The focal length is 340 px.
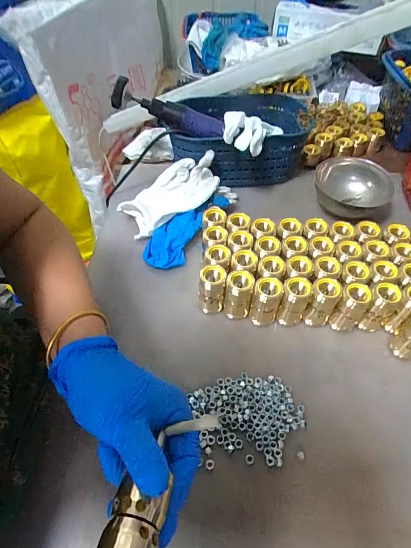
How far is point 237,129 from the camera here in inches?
19.46

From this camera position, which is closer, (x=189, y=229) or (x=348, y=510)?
(x=348, y=510)

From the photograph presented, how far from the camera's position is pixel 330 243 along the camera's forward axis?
0.437 meters

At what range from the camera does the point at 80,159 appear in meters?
0.767

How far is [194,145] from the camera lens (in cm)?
57.6

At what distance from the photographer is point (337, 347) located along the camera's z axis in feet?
1.288

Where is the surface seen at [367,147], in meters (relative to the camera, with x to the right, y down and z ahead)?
(0.296, -0.231, 0.638)

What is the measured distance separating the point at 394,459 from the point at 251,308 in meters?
0.201

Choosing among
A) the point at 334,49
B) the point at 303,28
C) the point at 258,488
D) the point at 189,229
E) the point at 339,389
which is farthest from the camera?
the point at 303,28

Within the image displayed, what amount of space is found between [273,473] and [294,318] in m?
0.167

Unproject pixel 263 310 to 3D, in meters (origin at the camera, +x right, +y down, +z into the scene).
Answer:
(0.068, 0.044, 0.407)

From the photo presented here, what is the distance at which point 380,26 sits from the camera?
0.483 metres

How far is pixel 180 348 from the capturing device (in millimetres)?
438

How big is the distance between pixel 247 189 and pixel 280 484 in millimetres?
411

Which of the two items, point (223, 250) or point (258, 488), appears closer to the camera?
point (258, 488)

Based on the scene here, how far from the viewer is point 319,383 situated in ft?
1.228

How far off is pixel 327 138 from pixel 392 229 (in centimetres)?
26.8

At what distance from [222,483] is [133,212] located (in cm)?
33.9

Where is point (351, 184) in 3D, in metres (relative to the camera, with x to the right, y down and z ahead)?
(0.216, -0.132, 0.513)

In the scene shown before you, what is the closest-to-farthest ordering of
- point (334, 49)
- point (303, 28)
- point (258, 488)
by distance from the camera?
point (258, 488), point (334, 49), point (303, 28)

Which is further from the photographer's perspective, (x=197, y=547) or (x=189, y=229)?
(x=189, y=229)

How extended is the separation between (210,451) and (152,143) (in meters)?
0.510

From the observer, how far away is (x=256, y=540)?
0.282 meters
